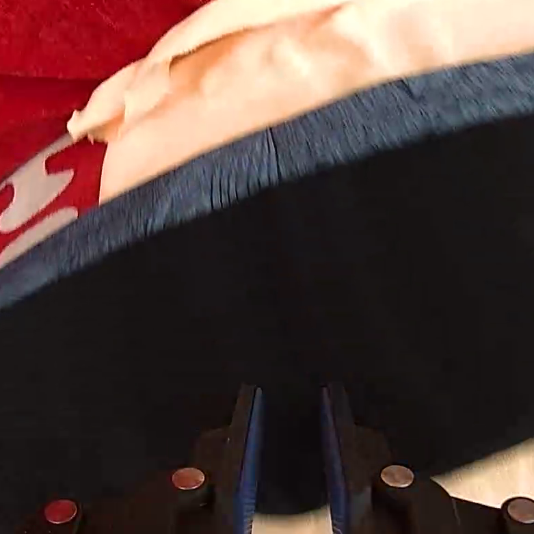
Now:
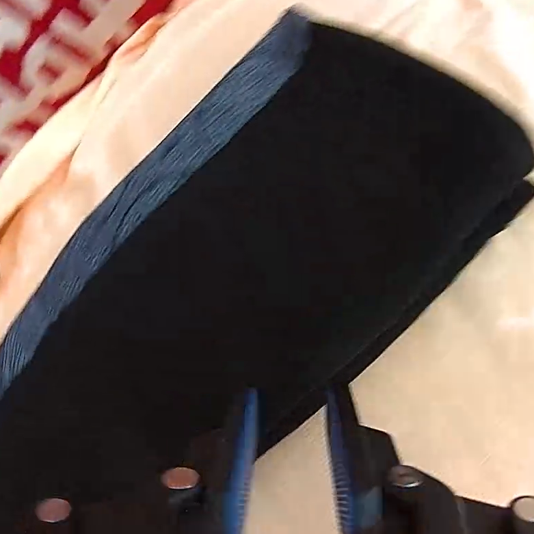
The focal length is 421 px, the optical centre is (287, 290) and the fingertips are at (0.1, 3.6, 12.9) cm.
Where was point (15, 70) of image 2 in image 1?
out of view
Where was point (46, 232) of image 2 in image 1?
[267, 74]
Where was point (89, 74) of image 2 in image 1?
out of view
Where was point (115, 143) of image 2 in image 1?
[399, 29]
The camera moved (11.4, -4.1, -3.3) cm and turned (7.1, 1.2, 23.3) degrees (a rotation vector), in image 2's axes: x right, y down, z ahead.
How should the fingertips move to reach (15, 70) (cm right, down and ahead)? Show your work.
Match in image 1: out of view, so can't triangulate
Depth ~ 20.4 cm
Right of the camera ~ -17.7 cm
Down from the camera ~ -14.3 cm
From the fingertips = (right, down, depth) - fingertips = (-17.7, -14.3, 20.4) - (0.1, 3.6, 12.9) = (-17.8, -17.9, 7.5) cm
Is that point where the fingertips would close? no
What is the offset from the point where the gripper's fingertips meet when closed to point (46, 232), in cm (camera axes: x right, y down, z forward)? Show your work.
Match in image 1: (267, 74)
Lens distortion: too large to triangulate
Depth ~ 27.0 cm
Right of the camera ~ -17.6 cm
Down from the camera ~ -4.2 cm
From the fingertips = (right, down, depth) - fingertips = (-17.6, -4.2, 27.0) - (0.1, 3.6, 12.9) = (-17.7, -7.8, 14.1) cm
Is that point where the fingertips would close? no
